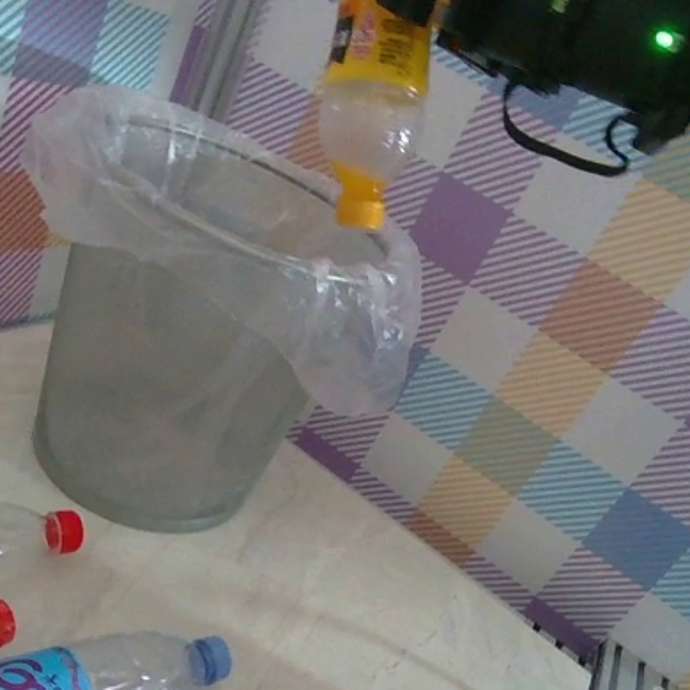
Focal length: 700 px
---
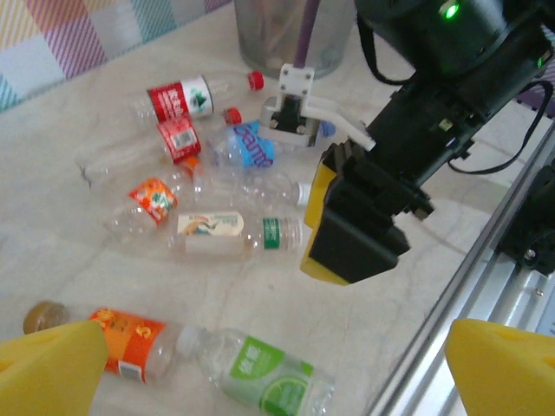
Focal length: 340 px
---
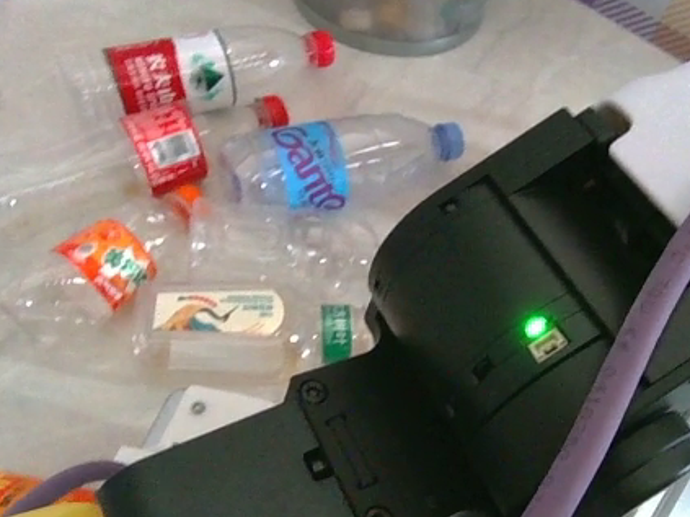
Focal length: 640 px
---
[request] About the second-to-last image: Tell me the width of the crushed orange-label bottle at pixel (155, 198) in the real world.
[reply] 0.050 meters, roughly.
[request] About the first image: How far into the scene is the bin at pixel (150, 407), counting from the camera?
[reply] It's 0.528 meters away.
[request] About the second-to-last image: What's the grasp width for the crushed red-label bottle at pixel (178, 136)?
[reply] It's about 0.045 meters across.
